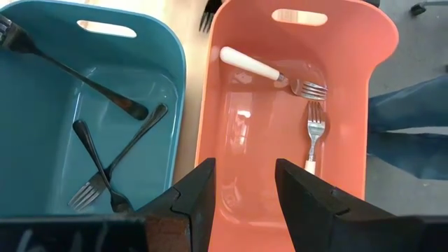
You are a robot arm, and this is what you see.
Operator: Hey, can you tell whether the plain metal fork at (x=316, y=115) is left or right of the gripper in this picture?
Robot: Right
Operator: If the robot picked up the glossy salmon bin at (x=330, y=53), which horizontal direction would it need to carry it to reach the teal bin at (x=136, y=65)?
Robot: Left
Operator: quick one: in the image, would the plain metal fork at (x=316, y=115) go down or up to get to the teal bin at (x=136, y=65)?
Robot: Up
